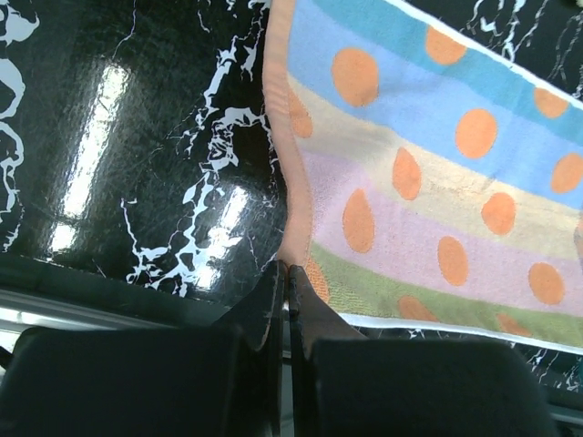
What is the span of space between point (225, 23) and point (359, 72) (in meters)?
0.102

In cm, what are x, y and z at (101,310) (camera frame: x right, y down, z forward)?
(-15.0, 7.0, 27.6)

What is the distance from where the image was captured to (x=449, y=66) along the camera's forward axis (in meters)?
0.288

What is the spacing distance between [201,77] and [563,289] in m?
0.427

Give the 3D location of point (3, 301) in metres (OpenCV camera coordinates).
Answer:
(-0.206, 0.057, 0.249)

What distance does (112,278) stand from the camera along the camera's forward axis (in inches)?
10.62

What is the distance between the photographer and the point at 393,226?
29.8 cm

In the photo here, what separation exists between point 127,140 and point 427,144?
0.777ft

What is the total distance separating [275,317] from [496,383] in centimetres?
6.1

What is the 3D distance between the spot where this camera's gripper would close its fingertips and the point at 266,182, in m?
0.141

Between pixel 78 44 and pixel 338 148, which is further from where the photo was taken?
pixel 338 148

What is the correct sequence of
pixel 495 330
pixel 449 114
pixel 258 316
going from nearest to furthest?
pixel 258 316 < pixel 449 114 < pixel 495 330

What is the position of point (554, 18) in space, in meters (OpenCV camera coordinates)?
(0.226, -0.176, 0.305)

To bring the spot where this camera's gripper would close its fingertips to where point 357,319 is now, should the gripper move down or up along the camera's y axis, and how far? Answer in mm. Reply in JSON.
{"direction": "down", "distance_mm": 54}

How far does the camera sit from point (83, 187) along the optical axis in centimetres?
24.2

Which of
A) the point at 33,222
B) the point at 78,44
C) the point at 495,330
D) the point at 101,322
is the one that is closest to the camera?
the point at 78,44

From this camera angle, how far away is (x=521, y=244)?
1.196ft

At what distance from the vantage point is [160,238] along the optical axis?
0.270 meters

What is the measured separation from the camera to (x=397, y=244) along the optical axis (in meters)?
0.300

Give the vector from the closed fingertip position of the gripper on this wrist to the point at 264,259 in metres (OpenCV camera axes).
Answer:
(-0.022, 0.013, 0.153)

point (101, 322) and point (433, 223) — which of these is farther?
point (433, 223)

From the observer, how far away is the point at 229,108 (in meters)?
0.253

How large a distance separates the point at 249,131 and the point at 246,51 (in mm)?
54

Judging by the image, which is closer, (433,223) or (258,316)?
(258,316)

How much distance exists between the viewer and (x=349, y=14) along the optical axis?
253 millimetres

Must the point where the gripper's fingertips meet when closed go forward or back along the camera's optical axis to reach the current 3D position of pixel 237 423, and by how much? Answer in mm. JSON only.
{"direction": "back", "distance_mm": 110}

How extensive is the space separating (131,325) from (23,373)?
0.928 ft
